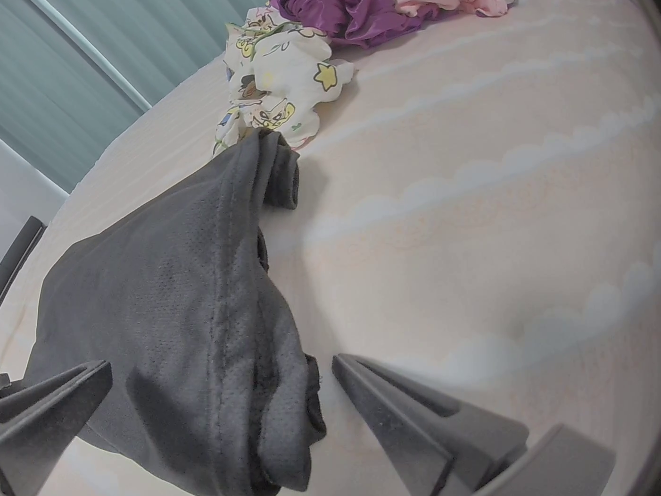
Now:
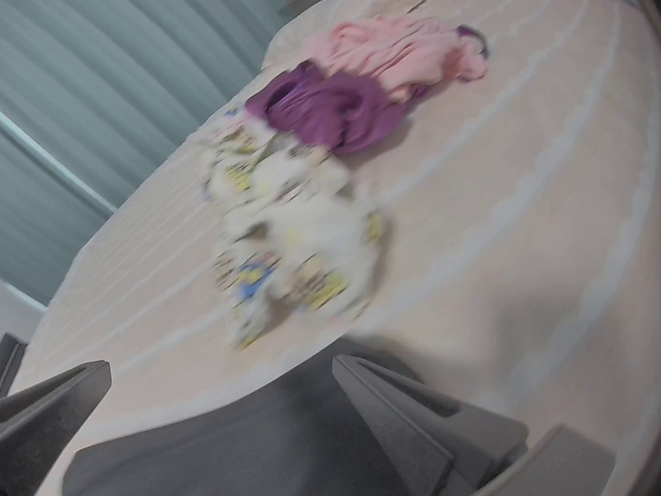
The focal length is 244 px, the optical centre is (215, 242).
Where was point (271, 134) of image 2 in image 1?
[284, 20]
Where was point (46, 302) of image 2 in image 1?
[71, 189]
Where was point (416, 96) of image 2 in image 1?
[429, 18]
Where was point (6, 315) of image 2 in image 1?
[33, 199]
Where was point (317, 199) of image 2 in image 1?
[290, 49]
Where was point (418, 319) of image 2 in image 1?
[348, 145]
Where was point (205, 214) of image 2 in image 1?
[225, 96]
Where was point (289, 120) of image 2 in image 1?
[297, 7]
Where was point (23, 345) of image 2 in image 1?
[43, 228]
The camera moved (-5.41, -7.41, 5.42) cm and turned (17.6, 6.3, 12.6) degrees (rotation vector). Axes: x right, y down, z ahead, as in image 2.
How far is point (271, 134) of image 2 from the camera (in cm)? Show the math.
Same point in image 1: (284, 20)
Lens distortion: too large to triangulate
Depth by eye ≈ 23.8 cm
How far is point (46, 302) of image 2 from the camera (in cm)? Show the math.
Same point in image 1: (71, 189)
Lens distortion: too large to triangulate
Depth by eye ≈ 216.4 cm
